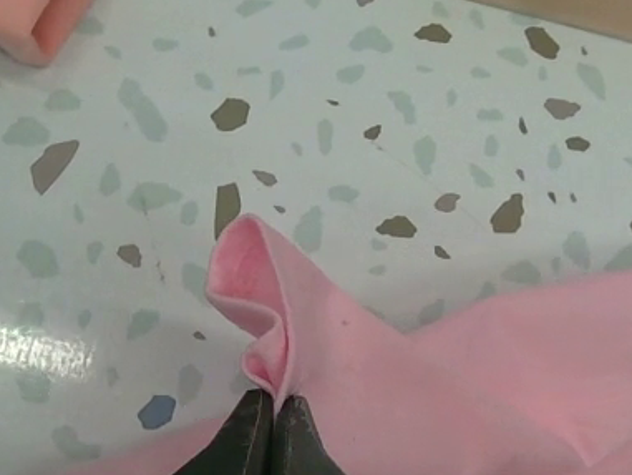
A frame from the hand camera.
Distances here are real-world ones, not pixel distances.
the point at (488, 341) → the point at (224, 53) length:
17.5 cm
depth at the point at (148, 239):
27.2 cm
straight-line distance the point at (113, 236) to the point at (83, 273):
1.9 cm
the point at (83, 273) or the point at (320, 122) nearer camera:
The point at (83, 273)
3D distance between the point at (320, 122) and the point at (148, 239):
9.7 cm
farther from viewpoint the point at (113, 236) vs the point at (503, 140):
The point at (503, 140)
